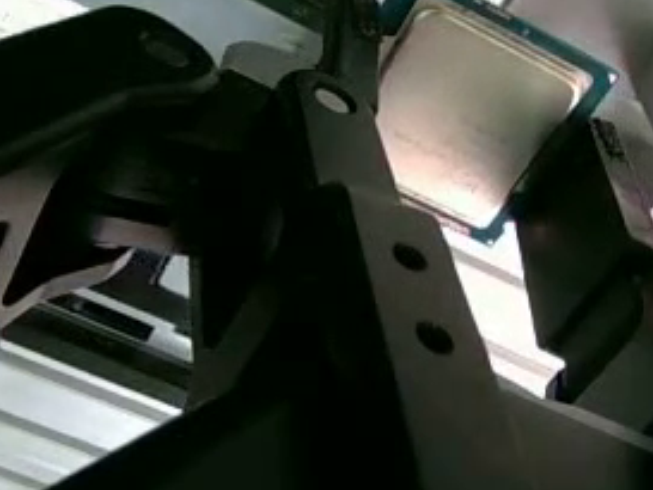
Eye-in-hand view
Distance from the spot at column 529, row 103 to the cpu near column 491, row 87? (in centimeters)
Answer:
Approximately 0.7 centimeters.
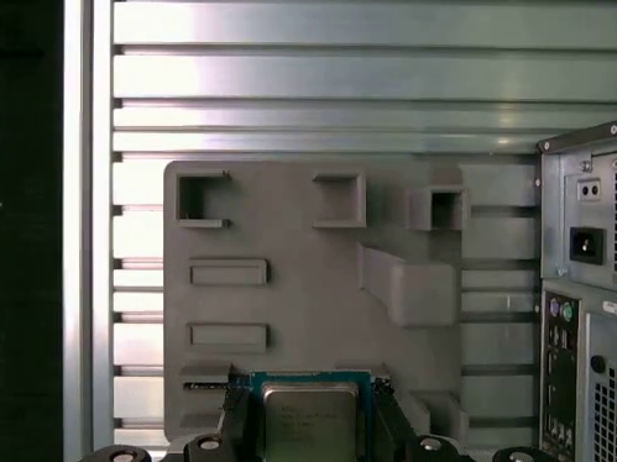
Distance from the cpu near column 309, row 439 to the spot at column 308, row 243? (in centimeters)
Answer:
Approximately 21.4 centimeters.
